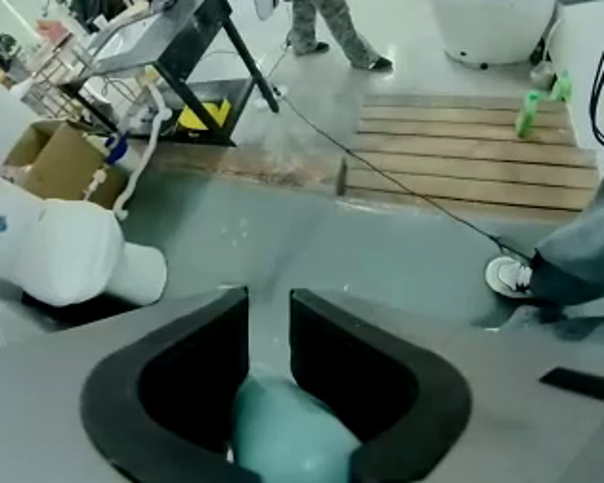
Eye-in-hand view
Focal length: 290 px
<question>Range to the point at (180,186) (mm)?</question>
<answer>about 1367 mm</answer>
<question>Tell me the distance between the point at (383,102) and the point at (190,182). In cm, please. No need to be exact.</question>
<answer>about 111 cm</answer>
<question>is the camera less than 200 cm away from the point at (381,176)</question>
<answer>yes</answer>
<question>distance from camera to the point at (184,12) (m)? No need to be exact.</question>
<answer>about 0.90 m</answer>
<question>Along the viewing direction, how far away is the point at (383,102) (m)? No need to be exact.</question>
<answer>about 1.41 m</answer>
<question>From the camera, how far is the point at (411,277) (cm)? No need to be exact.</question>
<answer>about 95 cm</answer>
